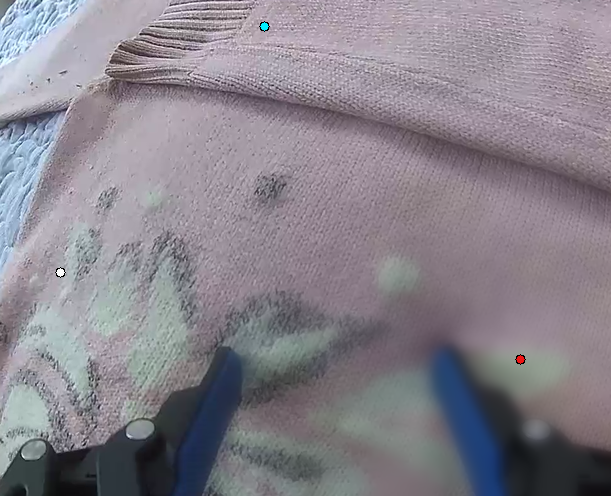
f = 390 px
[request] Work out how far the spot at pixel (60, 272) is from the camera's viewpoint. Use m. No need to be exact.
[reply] 0.16 meters
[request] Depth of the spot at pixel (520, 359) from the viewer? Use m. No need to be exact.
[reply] 0.09 meters
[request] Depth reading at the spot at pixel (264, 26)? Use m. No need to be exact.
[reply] 0.18 meters
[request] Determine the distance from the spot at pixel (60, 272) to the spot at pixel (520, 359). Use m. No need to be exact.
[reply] 0.19 meters
